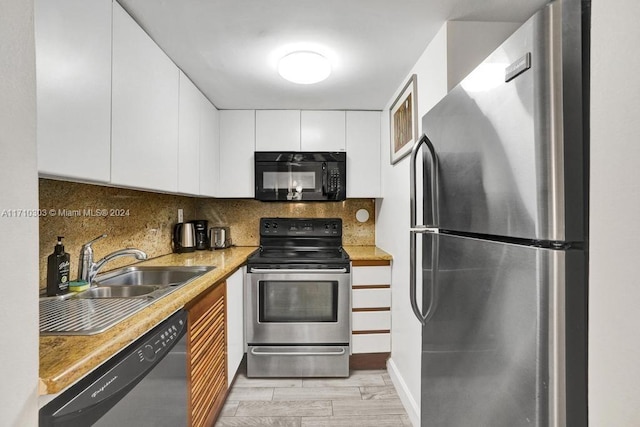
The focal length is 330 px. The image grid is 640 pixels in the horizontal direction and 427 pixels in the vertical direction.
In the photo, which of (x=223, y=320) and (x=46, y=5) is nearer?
(x=46, y=5)

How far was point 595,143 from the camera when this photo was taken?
584mm

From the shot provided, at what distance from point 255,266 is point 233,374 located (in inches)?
29.2

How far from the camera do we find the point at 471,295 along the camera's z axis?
937mm

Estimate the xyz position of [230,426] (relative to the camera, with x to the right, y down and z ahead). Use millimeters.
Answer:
(-529, 1260, 1952)

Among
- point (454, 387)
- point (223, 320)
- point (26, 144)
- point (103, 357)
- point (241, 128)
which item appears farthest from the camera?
point (241, 128)

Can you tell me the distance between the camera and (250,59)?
6.43 feet

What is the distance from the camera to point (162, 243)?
253cm

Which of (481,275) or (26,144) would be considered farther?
(481,275)

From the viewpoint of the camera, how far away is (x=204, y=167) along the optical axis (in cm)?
252

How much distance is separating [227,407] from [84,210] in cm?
148

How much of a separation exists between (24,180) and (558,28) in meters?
1.07

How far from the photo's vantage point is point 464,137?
975 mm

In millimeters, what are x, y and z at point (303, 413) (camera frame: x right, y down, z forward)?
(-104, 1257, 2074)

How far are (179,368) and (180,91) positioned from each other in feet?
5.21

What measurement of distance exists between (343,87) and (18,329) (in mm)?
2230

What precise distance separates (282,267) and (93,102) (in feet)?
5.32

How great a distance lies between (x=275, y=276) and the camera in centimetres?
249

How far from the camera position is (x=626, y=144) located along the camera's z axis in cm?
52

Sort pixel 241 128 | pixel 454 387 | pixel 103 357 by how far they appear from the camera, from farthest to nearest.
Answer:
pixel 241 128, pixel 454 387, pixel 103 357

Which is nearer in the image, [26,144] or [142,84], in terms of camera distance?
[26,144]

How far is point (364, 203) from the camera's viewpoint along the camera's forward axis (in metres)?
3.25

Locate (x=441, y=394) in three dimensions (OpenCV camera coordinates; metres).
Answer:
(0.43, 0.64, 1.17)
